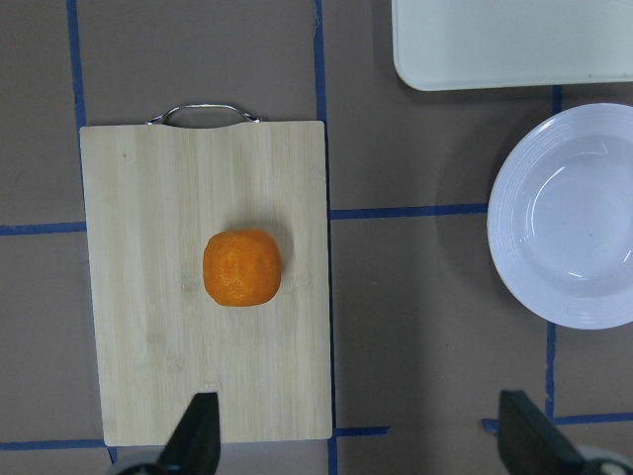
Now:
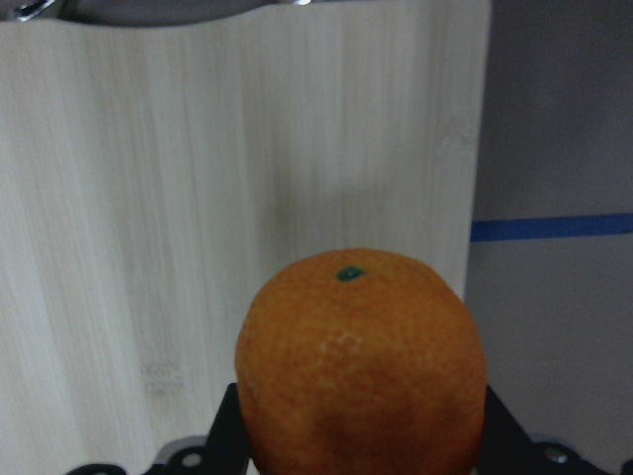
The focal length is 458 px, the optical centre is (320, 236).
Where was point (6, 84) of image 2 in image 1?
[140, 148]
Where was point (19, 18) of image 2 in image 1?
[148, 123]
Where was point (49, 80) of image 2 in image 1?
[158, 147]
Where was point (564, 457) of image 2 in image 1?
on the gripper
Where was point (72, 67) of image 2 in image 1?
[168, 142]
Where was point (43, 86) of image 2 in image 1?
[155, 149]
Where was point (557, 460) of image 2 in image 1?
on the gripper
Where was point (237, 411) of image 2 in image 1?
on the gripper
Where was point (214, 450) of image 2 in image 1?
on the gripper
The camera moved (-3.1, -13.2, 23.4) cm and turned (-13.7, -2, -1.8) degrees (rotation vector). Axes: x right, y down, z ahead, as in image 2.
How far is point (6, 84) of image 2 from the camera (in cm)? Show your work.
In image 1: (140, 148)
Lens distortion: small
Without the rotation = (140, 148) rotated by (13.7, 2, 1.8) degrees = (149, 23)
Disparity in x = 149 - 6 = 143 px
Pixels from centre = 149 - 320 = -171 px
Depth = (focal length * move right - pixels from centre * move ahead) / disparity = (458 * (-3.1) - (-171) * 23.4) / 143 = (-1419.8 - (-4001.4)) / 143 = 2581.6 / 143 = 18.1 cm
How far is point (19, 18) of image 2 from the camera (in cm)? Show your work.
In image 1: (148, 123)
Lens distortion: small
Without the rotation = (148, 123) rotated by (13.7, 2, 1.8) degrees = (156, -6)
Disparity in x = 156 - 19 = 137 px
Pixels from centre = 156 - 320 = -164 px
Depth = (focal length * move right - pixels from centre * move ahead) / disparity = (458 * (-3.1) - (-164) * 23.4) / 137 = (-1419.8 - (-3837.6)) / 137 = 2417.8 / 137 = 17.6 cm
